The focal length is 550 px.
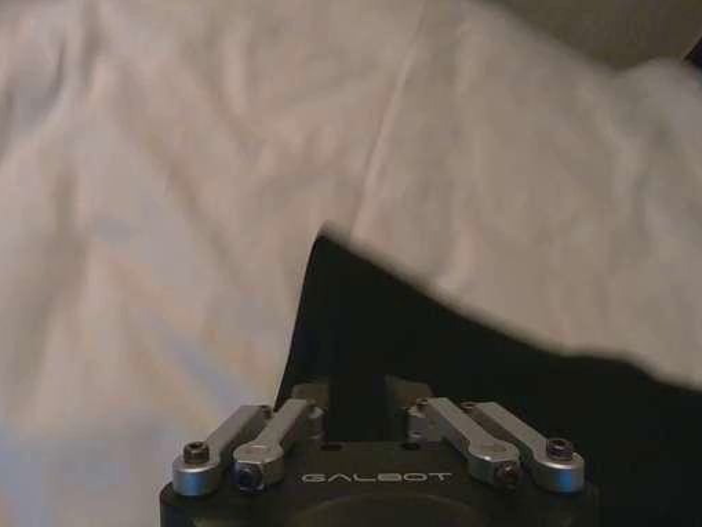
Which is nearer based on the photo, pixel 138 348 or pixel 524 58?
pixel 138 348

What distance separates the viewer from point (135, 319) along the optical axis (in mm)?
295

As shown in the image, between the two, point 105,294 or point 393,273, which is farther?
point 393,273

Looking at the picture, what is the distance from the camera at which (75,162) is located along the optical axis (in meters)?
0.374

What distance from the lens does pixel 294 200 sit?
428mm

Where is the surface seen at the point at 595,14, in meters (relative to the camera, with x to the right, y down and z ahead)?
(1.439, -1.471, 3.261)

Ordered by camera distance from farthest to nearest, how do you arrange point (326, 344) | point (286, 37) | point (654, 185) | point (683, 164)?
1. point (683, 164)
2. point (654, 185)
3. point (286, 37)
4. point (326, 344)

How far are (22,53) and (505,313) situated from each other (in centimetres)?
44.7

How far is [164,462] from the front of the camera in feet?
0.835

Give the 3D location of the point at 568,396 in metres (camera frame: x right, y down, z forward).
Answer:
(0.157, 0.096, 0.395)

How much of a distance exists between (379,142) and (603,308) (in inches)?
10.85

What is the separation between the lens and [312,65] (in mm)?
651

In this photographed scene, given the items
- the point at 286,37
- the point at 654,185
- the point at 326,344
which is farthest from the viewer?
the point at 654,185

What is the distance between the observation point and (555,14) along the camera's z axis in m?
3.283

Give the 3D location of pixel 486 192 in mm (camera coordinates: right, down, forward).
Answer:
(149, -78, 607)

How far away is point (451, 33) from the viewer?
1.034 metres

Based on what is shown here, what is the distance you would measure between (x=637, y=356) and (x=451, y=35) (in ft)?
2.433

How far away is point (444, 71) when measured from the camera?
84.5 cm

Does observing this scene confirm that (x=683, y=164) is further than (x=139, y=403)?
Yes

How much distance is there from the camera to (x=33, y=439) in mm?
237

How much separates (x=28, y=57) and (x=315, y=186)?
0.833ft

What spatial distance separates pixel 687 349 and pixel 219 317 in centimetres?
47.3

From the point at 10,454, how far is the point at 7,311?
0.078m
